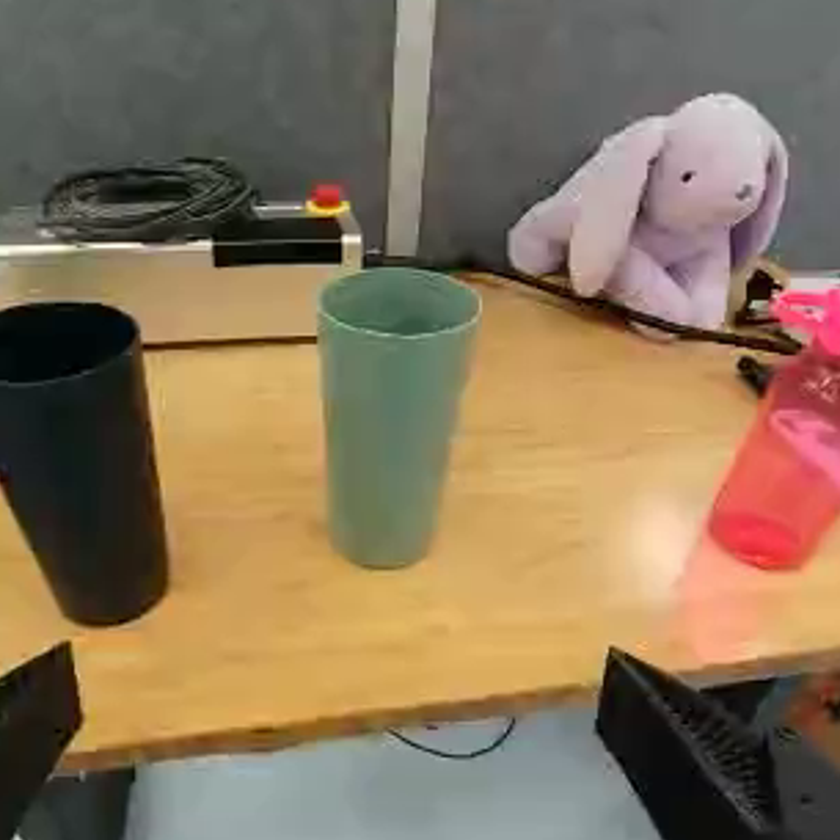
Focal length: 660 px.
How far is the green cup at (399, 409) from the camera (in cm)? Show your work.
Actual size ≈ 17.8 cm
Edge pixels: (399, 268), (399, 565)
Apparent size = 565 - 268 = 297 px
Depth = focal length · actual size / apparent size = 660 · 17.8 / 297 = 39.6 cm
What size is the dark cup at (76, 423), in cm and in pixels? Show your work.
Actual size ≈ 17.2 cm
Edge pixels: (19, 306), (160, 595)
Apparent size = √((160 - 19)² + (595 - 306)²) = 322 px
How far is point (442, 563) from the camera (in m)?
0.431
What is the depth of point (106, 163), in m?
0.722
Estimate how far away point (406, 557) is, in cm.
42.1
